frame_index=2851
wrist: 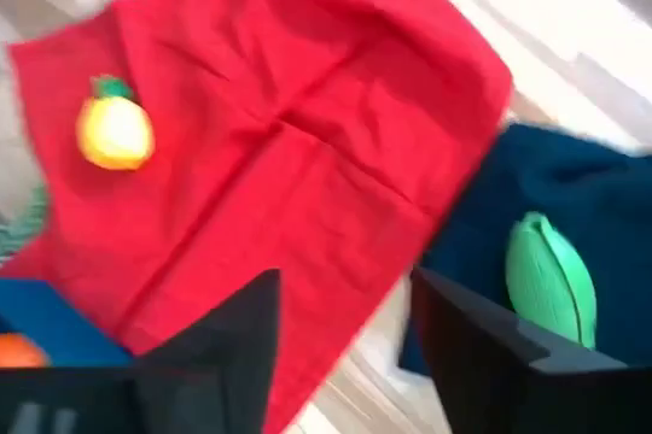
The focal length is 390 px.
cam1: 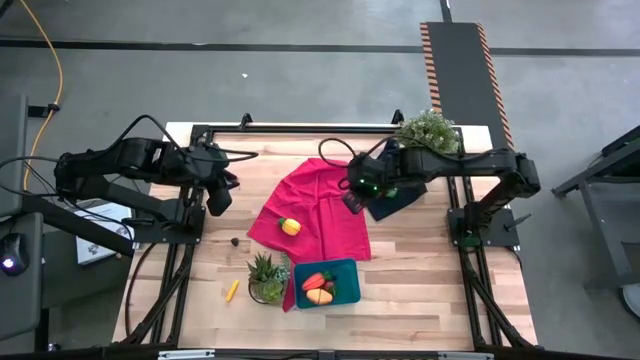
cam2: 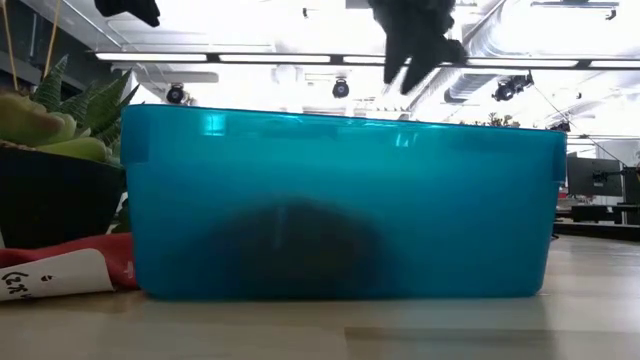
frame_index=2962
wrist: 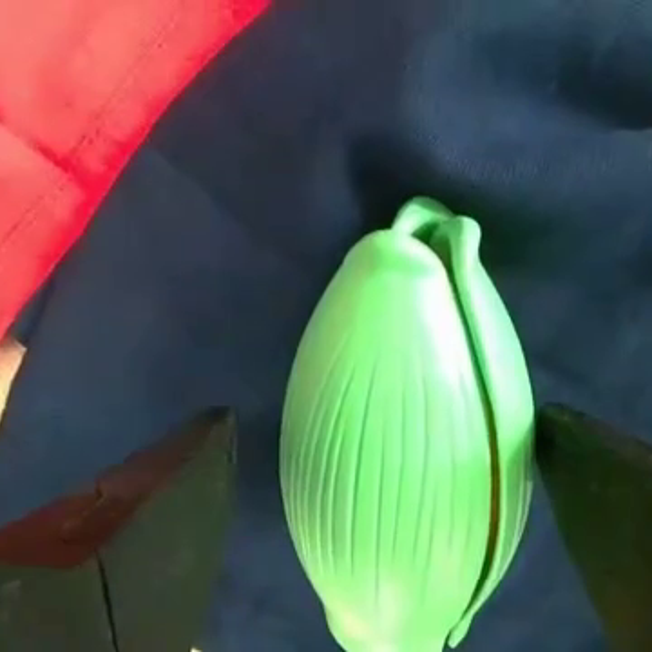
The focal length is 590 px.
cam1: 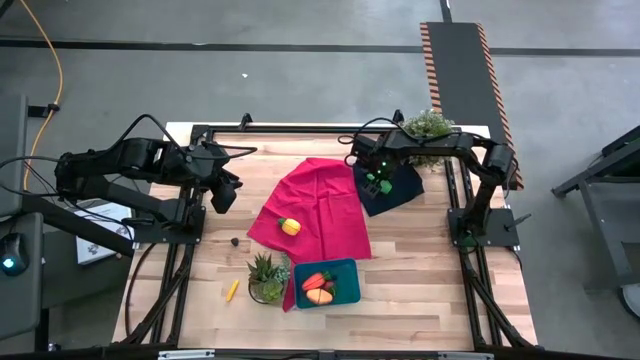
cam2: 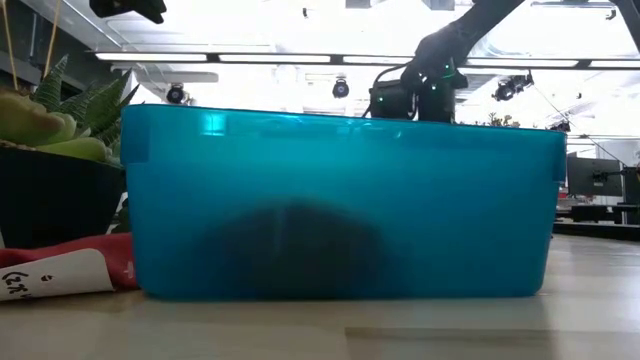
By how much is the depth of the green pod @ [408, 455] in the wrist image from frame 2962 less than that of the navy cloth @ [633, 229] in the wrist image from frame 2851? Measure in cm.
17.0 cm
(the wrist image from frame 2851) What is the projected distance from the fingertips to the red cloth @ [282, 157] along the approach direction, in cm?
About 20.7 cm
